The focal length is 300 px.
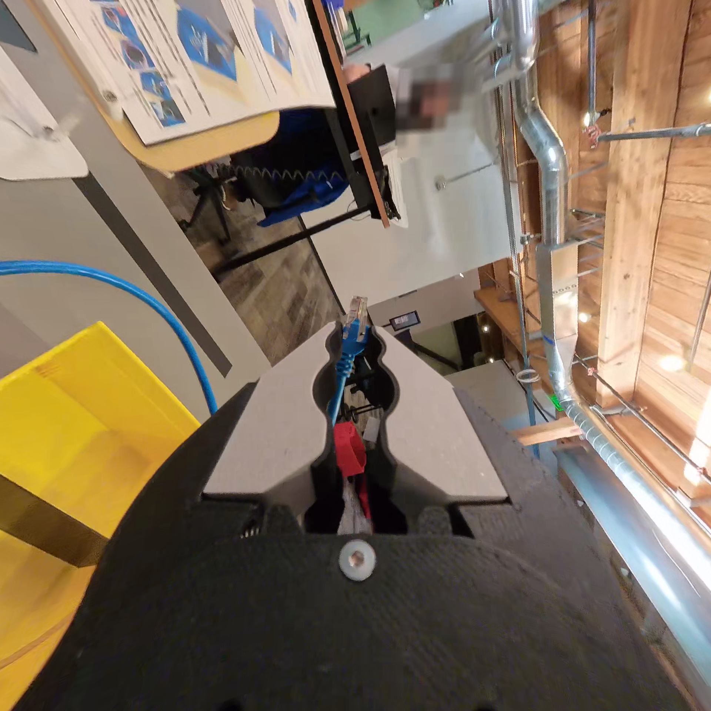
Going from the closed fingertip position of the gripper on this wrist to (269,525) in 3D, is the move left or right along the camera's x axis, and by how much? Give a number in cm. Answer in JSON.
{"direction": "left", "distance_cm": 1.7}

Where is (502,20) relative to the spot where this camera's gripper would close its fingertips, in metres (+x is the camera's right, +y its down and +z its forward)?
(1.147, -2.599, 2.178)

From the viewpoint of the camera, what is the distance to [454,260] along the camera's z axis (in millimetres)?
4769

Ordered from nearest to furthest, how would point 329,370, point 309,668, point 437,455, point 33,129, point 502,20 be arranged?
point 309,668, point 437,455, point 329,370, point 33,129, point 502,20

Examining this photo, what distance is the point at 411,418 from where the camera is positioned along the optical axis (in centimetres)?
8.2

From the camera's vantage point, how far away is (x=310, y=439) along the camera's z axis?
0.076 metres

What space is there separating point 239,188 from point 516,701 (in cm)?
256.6

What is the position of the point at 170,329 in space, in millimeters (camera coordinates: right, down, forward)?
(-336, -47, 544)

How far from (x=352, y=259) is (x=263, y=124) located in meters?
4.467

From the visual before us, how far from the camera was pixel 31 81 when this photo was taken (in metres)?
0.438

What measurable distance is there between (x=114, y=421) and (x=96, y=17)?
45.5 cm

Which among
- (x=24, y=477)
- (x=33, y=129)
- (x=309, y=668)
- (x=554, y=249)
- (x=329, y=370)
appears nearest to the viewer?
(x=309, y=668)

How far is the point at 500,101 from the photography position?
3.476 m

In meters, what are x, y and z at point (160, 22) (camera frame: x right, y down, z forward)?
(-0.235, -0.402, 0.360)

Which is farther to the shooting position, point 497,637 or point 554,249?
point 554,249

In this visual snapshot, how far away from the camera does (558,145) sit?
104.89 inches

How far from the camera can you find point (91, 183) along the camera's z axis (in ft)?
1.583

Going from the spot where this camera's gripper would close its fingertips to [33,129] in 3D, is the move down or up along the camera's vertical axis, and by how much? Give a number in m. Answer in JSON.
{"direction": "up", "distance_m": 0.295}

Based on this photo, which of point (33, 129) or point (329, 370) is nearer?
point (329, 370)

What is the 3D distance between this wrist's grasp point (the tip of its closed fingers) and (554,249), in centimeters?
366.0

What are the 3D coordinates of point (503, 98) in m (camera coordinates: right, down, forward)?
(1.699, -2.941, 3.416)

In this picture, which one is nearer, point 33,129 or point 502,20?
point 33,129

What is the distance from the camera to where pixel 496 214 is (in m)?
4.390

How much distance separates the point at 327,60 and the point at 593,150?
3310mm

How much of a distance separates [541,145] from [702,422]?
2.751 m

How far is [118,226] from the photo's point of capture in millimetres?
506

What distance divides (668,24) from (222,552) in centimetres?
365.4
